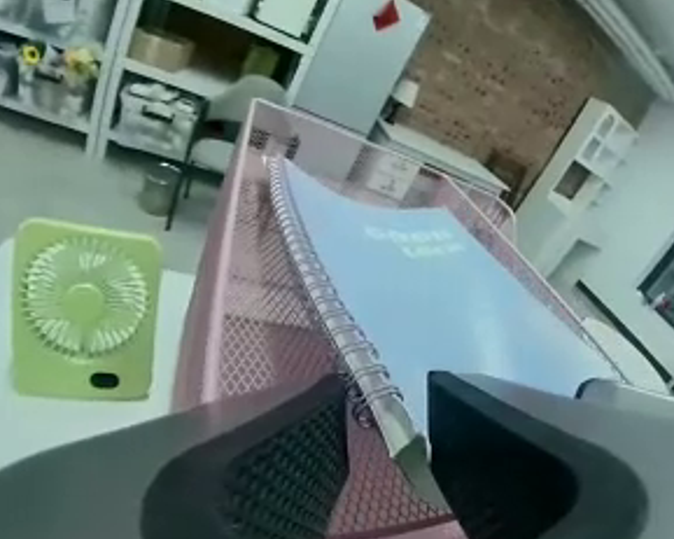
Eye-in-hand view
1. how far between pixel [367, 26] and pixel [549, 68]
Measure in feet. Digits only.
6.6
2. how far between pixel [444, 47] and pixel [640, 136]
Measure in feet. Digits only.
9.0
3. how far between pixel [75, 164] and pixel [614, 45]
Measure in feet. Digits only.
14.9
4. How far does the camera sit from pixel [614, 45]? Measure in feet. Digits only.
7.8
5. Please verify whether the lens is less than 3 feet from pixel [444, 47]. (Y/N)
N
6. Where along the depth axis is pixel [75, 164], counting from the camera? Measure in feet. Digits only.
5.7
7. For my depth test, please say which of pixel [549, 68] and pixel [367, 26] is the farther object.
pixel [549, 68]
8. Tell me the distance from the viewpoint to pixel [640, 136]. Measure in feet. Digits only.
9.7
